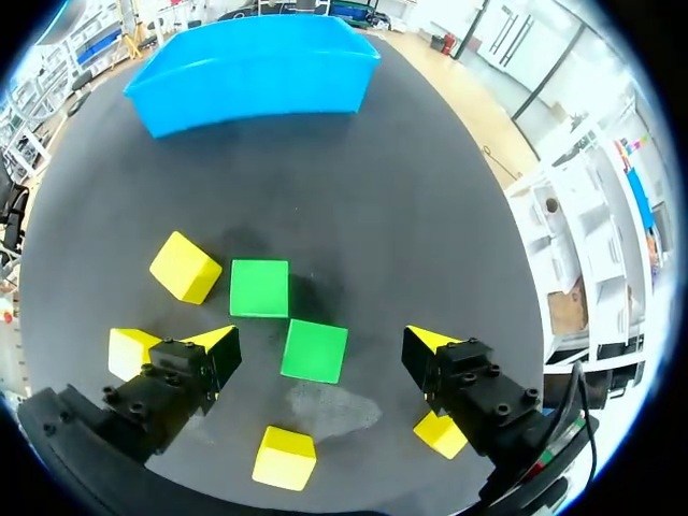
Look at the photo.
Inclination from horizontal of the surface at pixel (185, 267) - 4°
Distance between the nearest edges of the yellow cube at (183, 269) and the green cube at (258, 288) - 0.5 inches
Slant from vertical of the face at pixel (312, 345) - 89°
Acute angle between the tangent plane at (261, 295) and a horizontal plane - 1°
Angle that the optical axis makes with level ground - 70°
